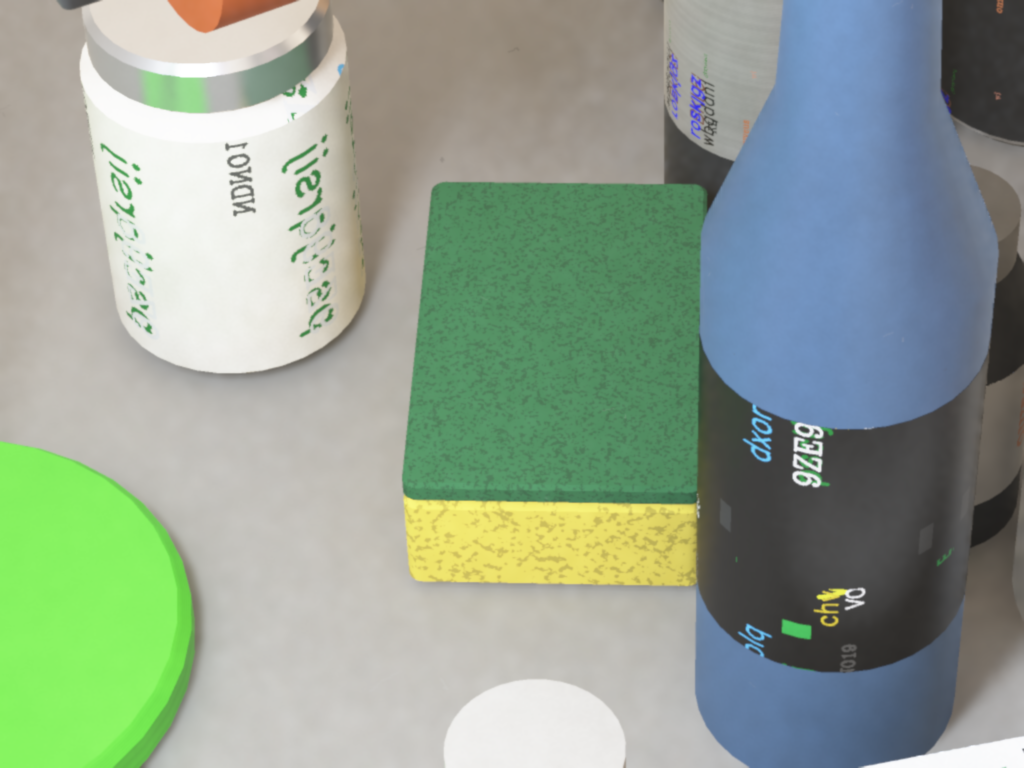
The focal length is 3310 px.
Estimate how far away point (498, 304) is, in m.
0.809
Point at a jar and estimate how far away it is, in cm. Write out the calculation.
Location: (225, 180)
Endpoints: (99, 192), (356, 171)
Apparent span = √((356 - 99)² + (192 - 171)²) = 258 px
Actual span ≈ 6.4 cm
Depth = focal length · actual span / apparent span = 3310 · 6.4 / 258 = 82.1 cm
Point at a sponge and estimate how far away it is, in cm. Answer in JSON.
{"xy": [556, 385], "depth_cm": 78.8}
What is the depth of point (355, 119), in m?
0.915
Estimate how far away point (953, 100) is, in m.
0.897
